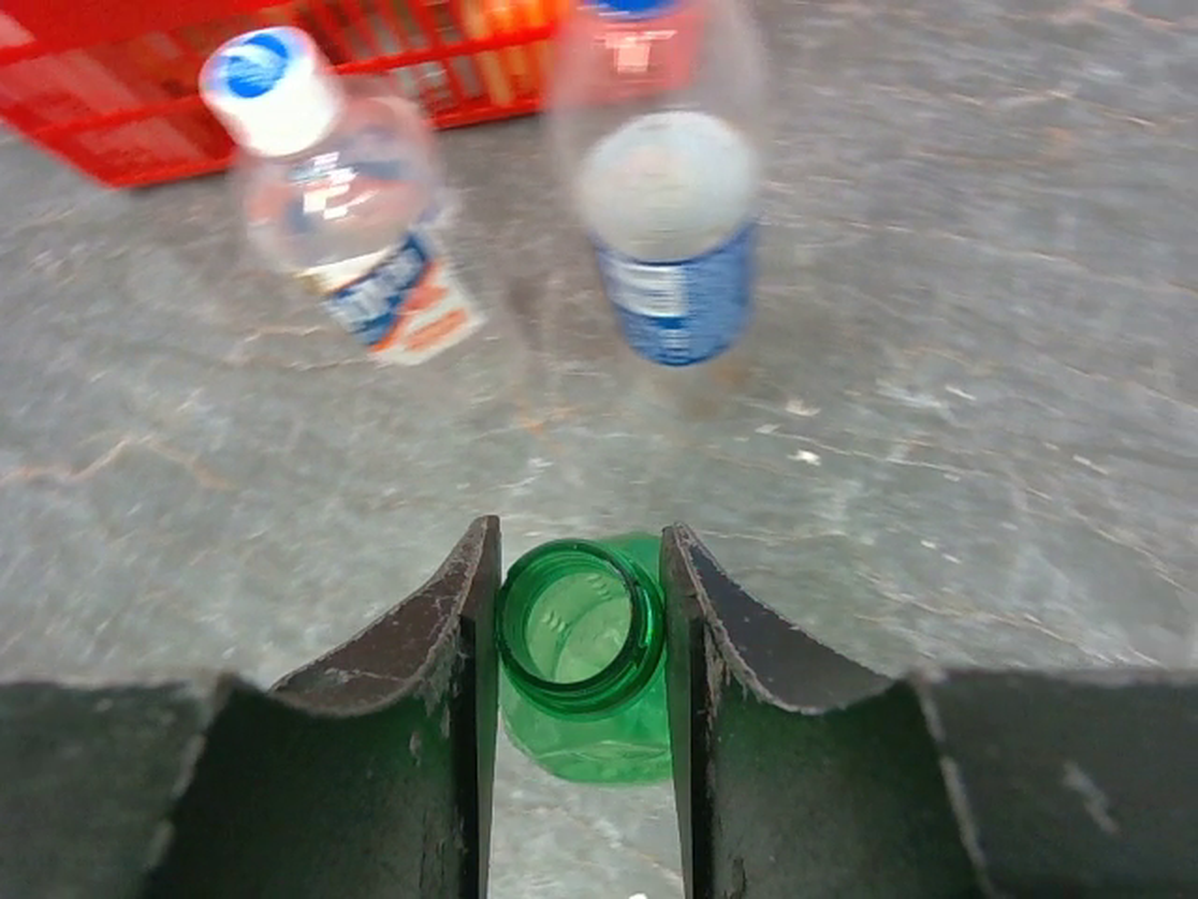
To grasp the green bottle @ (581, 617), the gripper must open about 2.8 cm.
